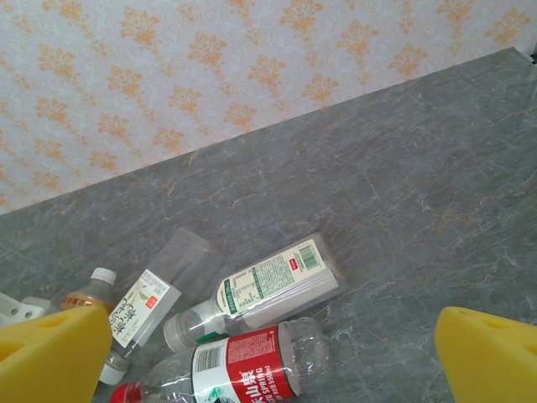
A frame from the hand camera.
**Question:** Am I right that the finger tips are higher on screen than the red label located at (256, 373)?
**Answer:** yes

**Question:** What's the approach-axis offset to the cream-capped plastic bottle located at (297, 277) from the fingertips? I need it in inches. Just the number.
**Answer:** 7.5

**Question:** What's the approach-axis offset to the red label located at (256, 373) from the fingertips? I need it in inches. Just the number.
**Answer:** 5.0

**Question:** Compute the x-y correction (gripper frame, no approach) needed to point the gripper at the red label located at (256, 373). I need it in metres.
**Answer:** left 0.014, then down 0.197

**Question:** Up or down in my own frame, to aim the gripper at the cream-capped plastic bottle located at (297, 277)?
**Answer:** down

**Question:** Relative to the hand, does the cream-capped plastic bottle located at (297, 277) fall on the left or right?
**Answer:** right

